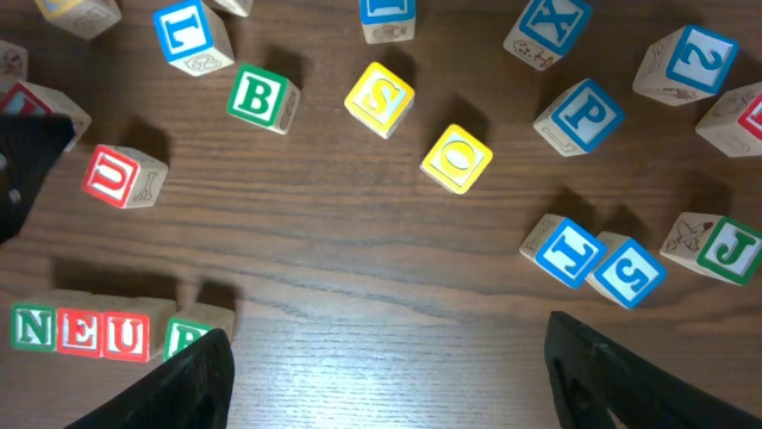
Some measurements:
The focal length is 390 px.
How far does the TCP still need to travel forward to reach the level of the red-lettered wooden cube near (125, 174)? 14.5 cm.
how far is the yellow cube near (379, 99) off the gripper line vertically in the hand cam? Up by 3.9 cm.
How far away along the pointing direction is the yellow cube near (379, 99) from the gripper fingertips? 15.1 cm.
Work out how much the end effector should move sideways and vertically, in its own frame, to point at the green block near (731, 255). Right by 19.2 cm, down by 3.7 cm.
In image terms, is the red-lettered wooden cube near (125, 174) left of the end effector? Yes.
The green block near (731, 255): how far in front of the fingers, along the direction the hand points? 10.9 cm.
